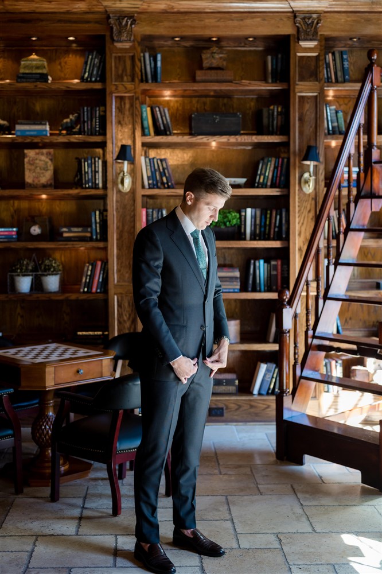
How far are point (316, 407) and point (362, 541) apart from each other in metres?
2.23

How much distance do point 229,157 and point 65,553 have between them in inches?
147

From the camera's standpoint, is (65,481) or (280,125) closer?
(65,481)

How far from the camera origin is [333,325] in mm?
4902

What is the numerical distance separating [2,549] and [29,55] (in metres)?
4.15

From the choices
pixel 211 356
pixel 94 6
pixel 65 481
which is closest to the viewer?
pixel 211 356

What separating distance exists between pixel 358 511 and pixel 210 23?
385 cm

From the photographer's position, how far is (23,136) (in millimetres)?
5332

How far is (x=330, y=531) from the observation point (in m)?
3.32

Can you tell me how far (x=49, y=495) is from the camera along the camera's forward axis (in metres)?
3.84

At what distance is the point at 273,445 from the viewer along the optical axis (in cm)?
476

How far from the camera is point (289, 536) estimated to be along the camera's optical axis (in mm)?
3258

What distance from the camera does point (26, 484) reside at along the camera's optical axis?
158 inches

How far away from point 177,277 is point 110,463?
122 cm

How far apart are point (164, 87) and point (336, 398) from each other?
292 centimetres

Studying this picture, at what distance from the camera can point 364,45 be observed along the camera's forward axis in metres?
5.70

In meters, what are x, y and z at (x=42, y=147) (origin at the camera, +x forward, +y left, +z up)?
(5.65, 1.29, 1.21)

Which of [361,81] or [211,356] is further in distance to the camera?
[361,81]

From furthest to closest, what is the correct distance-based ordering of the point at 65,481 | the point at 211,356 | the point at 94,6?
the point at 94,6, the point at 65,481, the point at 211,356

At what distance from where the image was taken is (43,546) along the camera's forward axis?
3156mm

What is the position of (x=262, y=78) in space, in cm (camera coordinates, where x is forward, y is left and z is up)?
(571, -62, 182)

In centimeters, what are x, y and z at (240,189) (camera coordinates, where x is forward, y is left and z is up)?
(543, -41, 81)

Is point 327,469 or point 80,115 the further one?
point 80,115
